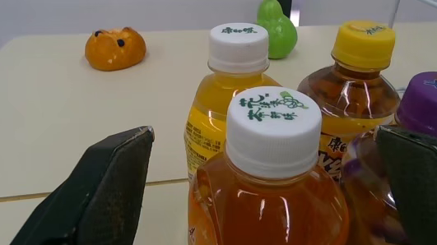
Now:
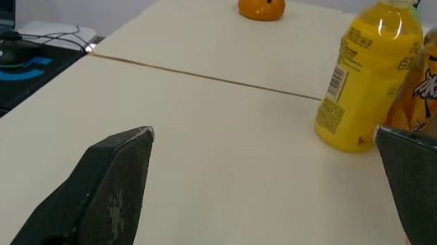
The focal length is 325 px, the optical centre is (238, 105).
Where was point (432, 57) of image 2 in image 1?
hidden
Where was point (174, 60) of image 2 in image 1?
out of view
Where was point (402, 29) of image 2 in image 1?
hidden
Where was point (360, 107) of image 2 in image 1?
hidden
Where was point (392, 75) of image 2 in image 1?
hidden
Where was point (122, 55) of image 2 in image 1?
out of view
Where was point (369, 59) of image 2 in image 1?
hidden
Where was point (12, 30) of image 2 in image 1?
out of view
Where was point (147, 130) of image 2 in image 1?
on the gripper
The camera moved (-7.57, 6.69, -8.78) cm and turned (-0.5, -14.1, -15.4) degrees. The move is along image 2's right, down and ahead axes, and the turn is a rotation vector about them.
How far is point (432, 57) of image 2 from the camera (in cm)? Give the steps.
In image 1: hidden, so can't triangulate
Depth ≈ 25.8 cm
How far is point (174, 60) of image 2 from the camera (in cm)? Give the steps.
In image 1: out of view, so can't triangulate
Depth ≈ 40.7 cm
